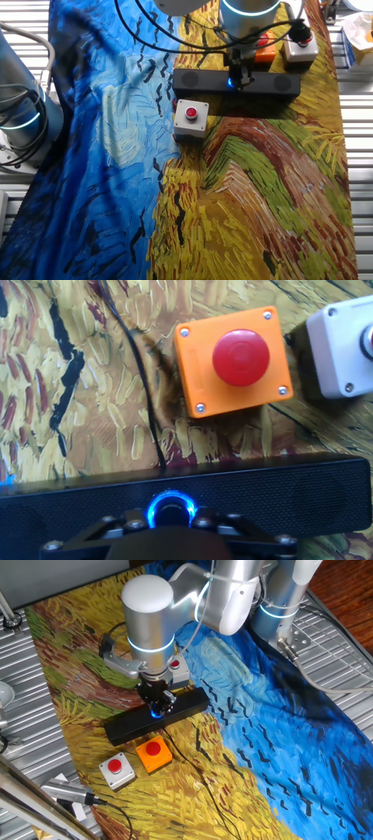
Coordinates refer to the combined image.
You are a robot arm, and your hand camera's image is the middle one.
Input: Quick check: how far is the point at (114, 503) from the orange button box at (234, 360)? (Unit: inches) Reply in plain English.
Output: Straight-line distance, the point at (114, 503) to the orange button box at (234, 360): 5.3 in.
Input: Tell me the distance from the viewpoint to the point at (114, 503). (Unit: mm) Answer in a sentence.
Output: The camera sees the point at (114, 503) at a depth of 258 mm.
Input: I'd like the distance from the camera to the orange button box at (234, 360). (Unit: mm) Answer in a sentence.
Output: Along the camera's viewing axis, the orange button box at (234, 360) is 235 mm out.
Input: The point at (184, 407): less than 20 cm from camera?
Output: No.
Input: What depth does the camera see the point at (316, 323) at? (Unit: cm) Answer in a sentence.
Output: Measured from the camera, the point at (316, 323) is 27.3 cm away.
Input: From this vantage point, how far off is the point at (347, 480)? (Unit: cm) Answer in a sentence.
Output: The point at (347, 480) is at a depth of 27.4 cm.
